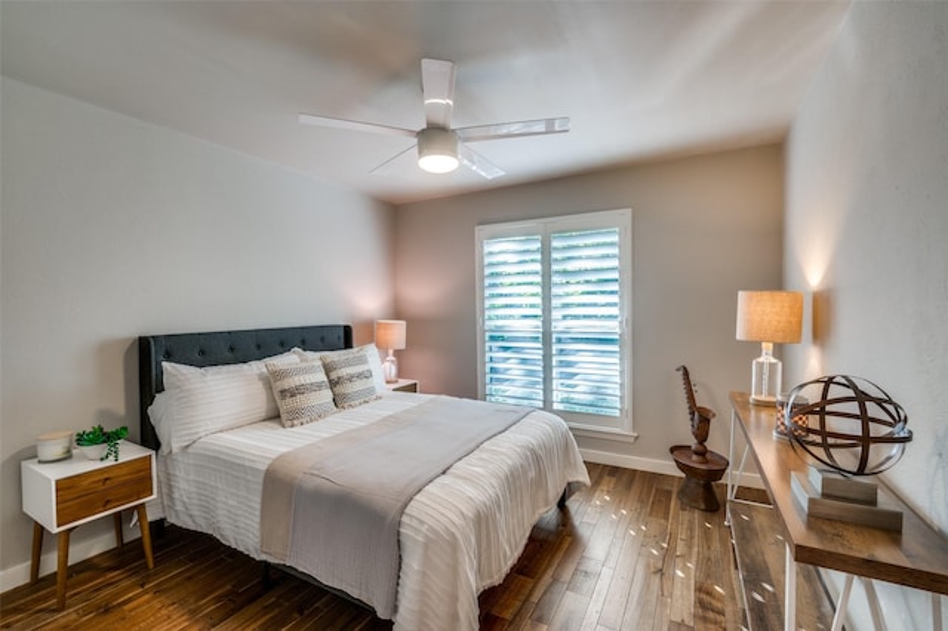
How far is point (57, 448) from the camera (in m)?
2.02
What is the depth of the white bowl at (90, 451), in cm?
204.7
